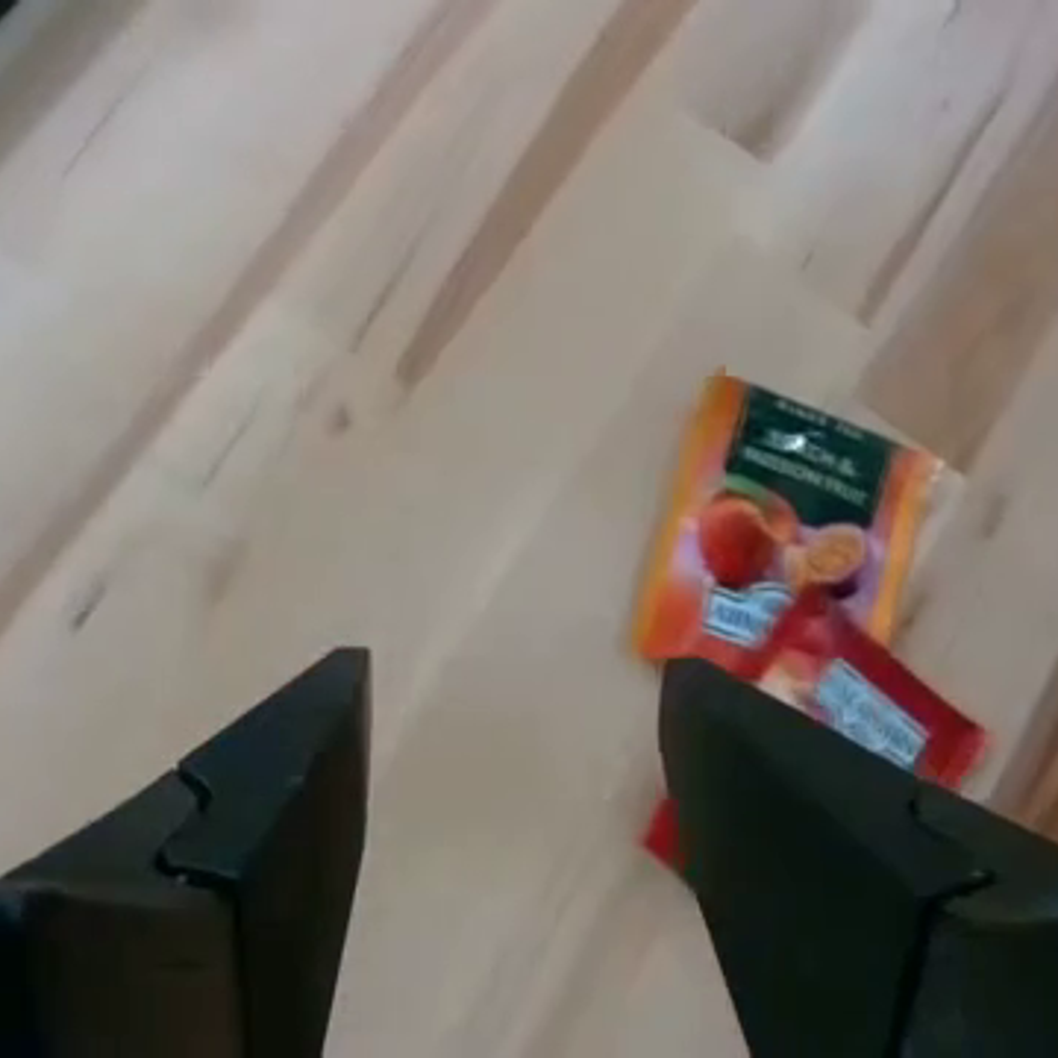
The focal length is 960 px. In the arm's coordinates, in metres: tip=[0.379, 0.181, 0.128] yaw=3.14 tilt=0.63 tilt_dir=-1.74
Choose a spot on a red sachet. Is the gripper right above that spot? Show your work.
Red sachet: at (833, 674)
Where the gripper would land: (437, 753)
Gap right in the picture ≈ 0.095 m
Gap up in the picture ≈ 0.019 m
Picture right, in the arm's axes = (cos(yaw), sin(yaw)) = (cos(3.14), sin(3.14)) = (-1.000, 0.002)
Picture up, in the arm's axes = (-sin(yaw), cos(yaw)) = (-0.002, -1.000)
Move = gap right × picture right + gap up × picture up = 0.095 × (-1.000, 0.002) + 0.019 × (-0.002, -1.000) = (-0.095, -0.019) m
New position = tip + move = (0.379, 0.181) + (-0.095, -0.019) = (0.284, 0.162) m
Length of the move = √((-0.095)² + (-0.019)²) = 0.097 m
Lined up (within 0.02 m)? 0.097 ≥ 0.02, so no
